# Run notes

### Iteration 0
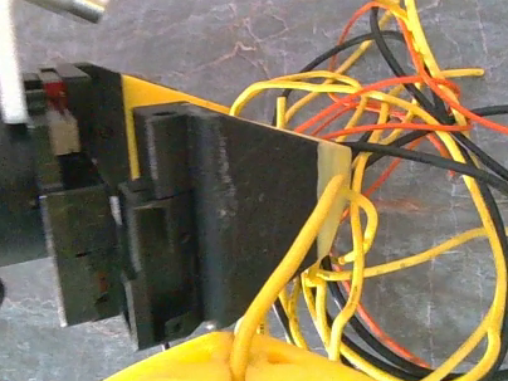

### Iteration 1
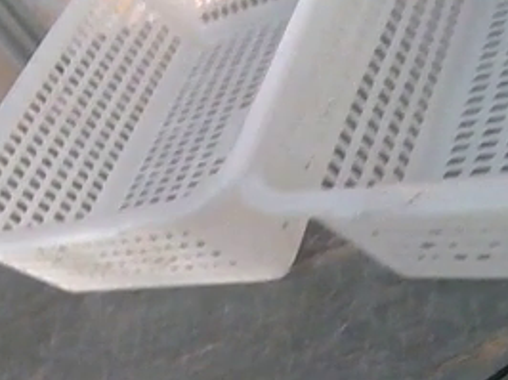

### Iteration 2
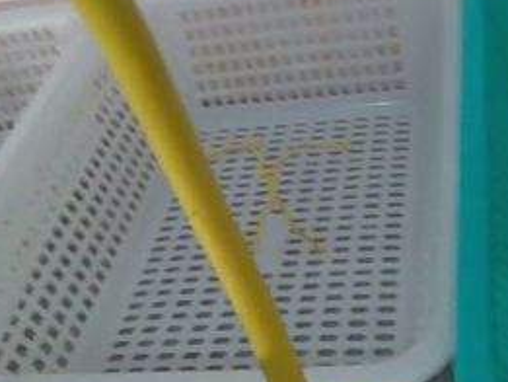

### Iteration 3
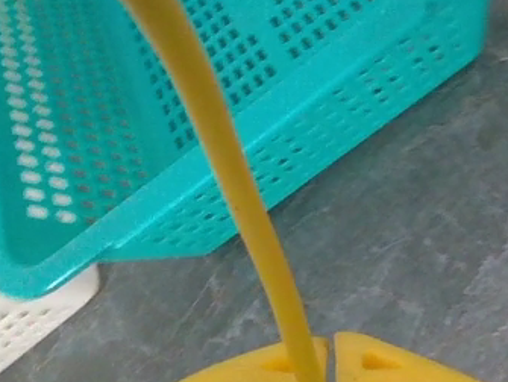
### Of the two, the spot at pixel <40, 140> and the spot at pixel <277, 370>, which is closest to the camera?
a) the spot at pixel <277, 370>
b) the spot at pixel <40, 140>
a

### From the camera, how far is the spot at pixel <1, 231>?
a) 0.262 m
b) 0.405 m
a

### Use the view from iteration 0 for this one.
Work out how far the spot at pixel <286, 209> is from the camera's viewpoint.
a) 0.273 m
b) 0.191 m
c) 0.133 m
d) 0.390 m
c

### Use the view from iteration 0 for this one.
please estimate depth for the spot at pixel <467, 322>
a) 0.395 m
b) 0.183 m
b

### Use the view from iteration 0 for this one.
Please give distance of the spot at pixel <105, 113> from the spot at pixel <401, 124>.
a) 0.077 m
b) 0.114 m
b

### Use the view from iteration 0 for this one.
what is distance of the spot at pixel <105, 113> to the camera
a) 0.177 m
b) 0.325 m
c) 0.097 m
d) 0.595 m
a

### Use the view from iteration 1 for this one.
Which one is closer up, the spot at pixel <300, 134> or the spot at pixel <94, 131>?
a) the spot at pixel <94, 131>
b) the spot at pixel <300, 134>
b

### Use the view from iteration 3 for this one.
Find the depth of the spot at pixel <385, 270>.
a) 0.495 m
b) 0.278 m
b

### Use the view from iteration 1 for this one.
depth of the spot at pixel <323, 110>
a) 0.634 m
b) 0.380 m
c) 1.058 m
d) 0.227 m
b

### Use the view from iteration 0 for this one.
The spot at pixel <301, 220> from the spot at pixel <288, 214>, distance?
0.005 m

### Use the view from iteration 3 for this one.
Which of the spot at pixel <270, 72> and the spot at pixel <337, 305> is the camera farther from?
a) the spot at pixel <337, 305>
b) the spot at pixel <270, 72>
b

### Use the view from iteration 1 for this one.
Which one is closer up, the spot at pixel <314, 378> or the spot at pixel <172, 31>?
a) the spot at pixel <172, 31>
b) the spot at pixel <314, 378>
b

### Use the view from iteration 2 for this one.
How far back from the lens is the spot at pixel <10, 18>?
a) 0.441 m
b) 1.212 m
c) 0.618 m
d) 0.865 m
c

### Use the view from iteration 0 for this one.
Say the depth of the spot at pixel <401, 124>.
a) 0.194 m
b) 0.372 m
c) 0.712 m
a

